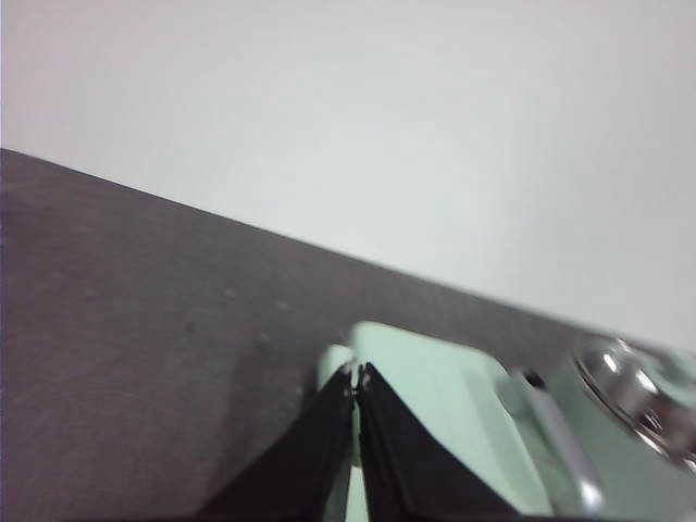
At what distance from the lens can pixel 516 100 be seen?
0.702m

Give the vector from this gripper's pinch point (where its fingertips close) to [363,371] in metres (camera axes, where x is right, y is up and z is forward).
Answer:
(0.001, 0.004, -0.008)

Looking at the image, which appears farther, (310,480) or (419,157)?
(419,157)

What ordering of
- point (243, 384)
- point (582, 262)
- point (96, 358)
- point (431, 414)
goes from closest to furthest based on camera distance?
point (431, 414)
point (96, 358)
point (243, 384)
point (582, 262)

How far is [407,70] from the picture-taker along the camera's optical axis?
26.35 inches

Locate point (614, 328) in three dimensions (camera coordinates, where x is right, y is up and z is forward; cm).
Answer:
(48.2, -12.6, 92.5)

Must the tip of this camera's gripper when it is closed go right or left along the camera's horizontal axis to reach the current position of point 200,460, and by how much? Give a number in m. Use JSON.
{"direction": "left", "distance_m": 0.120}

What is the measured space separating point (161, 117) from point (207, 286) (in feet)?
0.846

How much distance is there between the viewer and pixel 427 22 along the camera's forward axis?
64.3cm

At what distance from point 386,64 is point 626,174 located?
416mm

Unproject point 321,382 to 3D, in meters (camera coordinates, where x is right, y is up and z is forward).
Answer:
(-0.029, -0.100, 0.410)

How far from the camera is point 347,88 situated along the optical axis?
674mm

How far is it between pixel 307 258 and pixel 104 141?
317 mm

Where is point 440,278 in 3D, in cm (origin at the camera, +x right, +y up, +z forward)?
(14.4, -2.9, 83.4)

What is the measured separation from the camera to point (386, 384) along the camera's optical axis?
0.343ft

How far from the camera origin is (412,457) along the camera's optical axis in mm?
79

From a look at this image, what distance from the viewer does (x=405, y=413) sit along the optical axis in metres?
0.093

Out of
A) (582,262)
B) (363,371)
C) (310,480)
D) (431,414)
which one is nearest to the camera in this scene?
(310,480)

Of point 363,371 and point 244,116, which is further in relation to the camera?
point 244,116

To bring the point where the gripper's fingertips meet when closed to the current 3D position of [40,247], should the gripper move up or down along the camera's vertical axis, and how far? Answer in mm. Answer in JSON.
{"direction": "up", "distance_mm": 45}

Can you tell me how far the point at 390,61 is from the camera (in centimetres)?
66.2

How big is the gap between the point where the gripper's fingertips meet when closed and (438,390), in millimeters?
315

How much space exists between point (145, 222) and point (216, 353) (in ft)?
0.829

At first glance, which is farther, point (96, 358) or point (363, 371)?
point (96, 358)

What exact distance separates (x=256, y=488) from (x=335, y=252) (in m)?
0.705

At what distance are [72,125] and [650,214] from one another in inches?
34.62

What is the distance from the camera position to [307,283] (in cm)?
66.5
